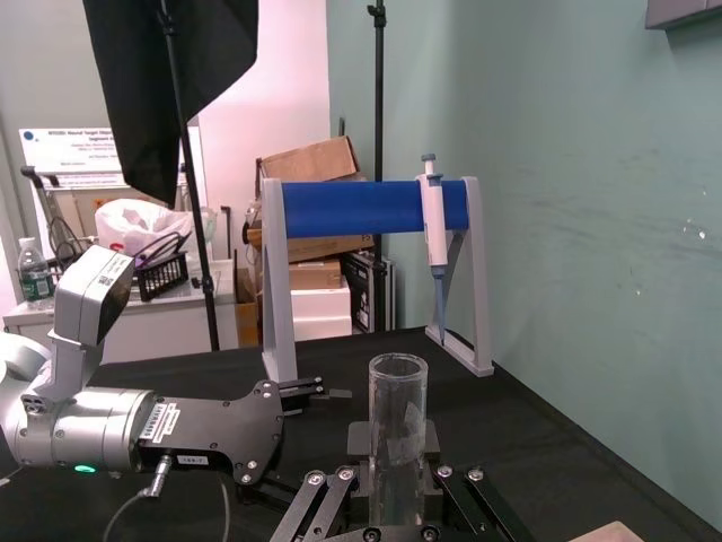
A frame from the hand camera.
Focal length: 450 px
What depth would a depth sensor at the camera report for point x=311, y=108 (cm)? Answer: 257.6 cm
Find the depth of the pipette stand at x=372, y=208. Use cm. Don't guess: give 'absent' if it isn't shown. Answer: 57.7 cm
Is there a tube in view? Reply YES or NO. Answer: YES
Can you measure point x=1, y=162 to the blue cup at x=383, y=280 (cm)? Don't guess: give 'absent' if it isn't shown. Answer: absent
How far does the camera sit from point x=634, y=67 (cm)? Answer: 71.0 cm
